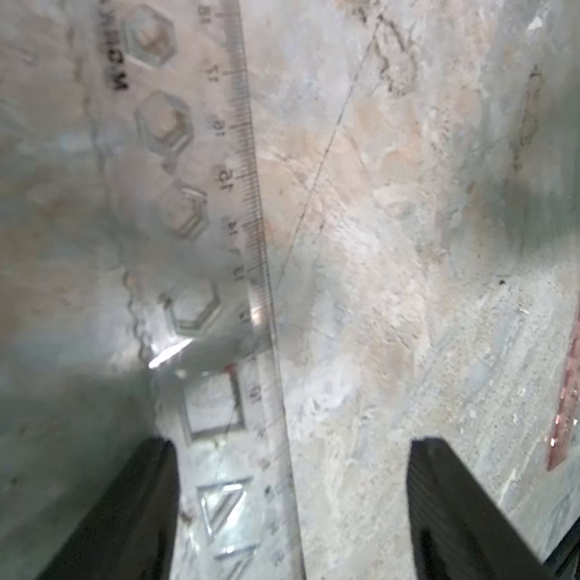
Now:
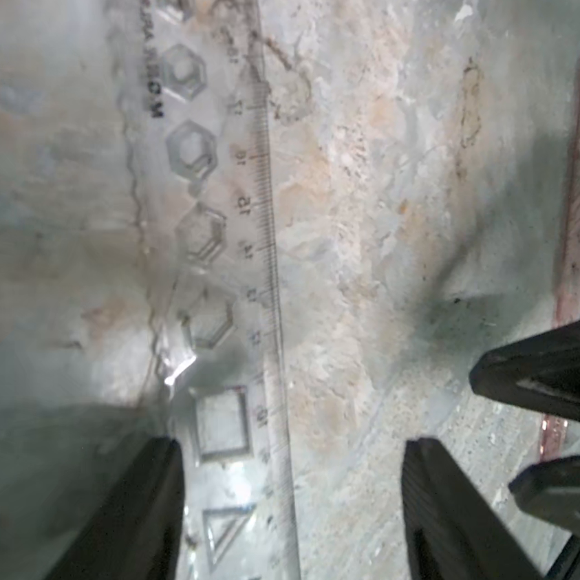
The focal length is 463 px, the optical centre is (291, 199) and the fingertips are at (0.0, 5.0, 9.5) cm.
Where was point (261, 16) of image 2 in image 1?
[389, 2]
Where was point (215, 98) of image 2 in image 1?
[348, 65]
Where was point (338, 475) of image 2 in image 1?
[395, 416]
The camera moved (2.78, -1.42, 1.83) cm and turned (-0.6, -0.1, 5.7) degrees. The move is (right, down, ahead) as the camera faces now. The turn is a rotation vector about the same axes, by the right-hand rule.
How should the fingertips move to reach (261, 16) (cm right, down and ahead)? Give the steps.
Match in image 1: (389, 2)
Lens distortion: small
Without the rotation = (389, 2) rotated by (0.6, 0.1, -5.7) degrees = (370, -13)
Shift in x = 370 - 261 = 109 px
Pixels from centre = 370 - 291 = 79 px
Depth = (focal length * move right - pixels from centre * move ahead) / shift = (463 * 2.78 - 79 * 1.83) / 109 = (1287.14 - 144.57) / 109 = 1142.57 / 109 = 10.5 cm
Right of the camera: about -0.7 cm
Down from the camera: about -3.9 cm
Offset = (right, down, depth) - fingertips = (-0.7, -3.9, 10.5) - (0.0, 5.0, 9.5) = (-0.7, -8.9, 1.0) cm
Between the fingers? no
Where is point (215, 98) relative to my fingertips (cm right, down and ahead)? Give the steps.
Match in image 1: (348, 65)
Lens distortion: small
Without the rotation = (348, 65) rotated by (0.6, 0.1, -5.7) degrees = (335, 55)
Shift in x = 335 - 215 = 120 px
Pixels from centre = 335 - 291 = 44 px
Depth = (focal length * move right - pixels from centre * move ahead) / shift = (463 * 2.78 - 44 * 1.83) / 120 = (1287.14 - 80.52) / 120 = 1206.62 / 120 = 10.1 cm
Right of the camera = (x - centre x) * depth / focal length = (215 - 291) * 10.1 / 463 = -1.7 cm
Down from the camera = (y - centre y) * depth / focal length = (98 - 199) * 10.1 / 463 = -2.2 cm
Offset = (right, down, depth) - fingertips = (-1.7, -2.2, 10.1) - (0.0, 5.0, 9.5) = (-1.7, -7.2, 0.6) cm
Between the fingers? no
